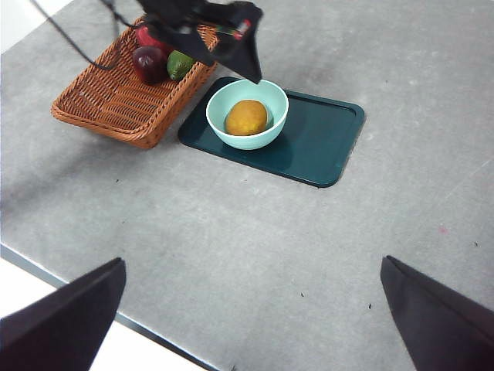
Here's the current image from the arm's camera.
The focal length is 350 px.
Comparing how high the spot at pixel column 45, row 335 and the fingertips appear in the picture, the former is lower.
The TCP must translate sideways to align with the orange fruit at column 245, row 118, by 1.1 centimetres to the left.
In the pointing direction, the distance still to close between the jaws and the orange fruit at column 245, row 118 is 39.8 centimetres.
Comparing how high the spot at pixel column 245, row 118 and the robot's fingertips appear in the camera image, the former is higher.
